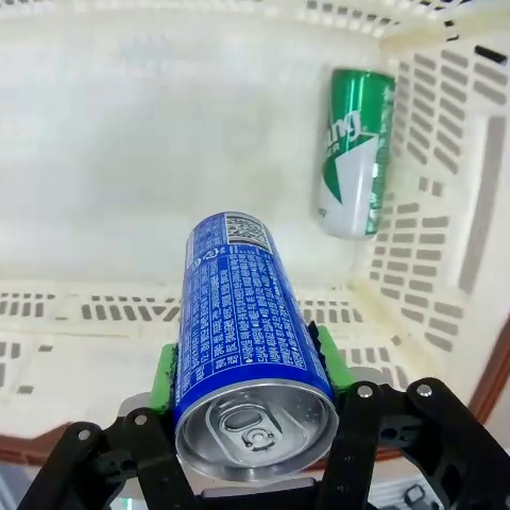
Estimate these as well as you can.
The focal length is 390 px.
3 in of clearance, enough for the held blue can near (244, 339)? Yes
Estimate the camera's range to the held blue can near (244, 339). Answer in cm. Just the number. 11.4
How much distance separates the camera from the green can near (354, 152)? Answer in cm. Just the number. 26.7
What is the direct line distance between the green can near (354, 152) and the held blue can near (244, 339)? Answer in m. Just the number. 0.206
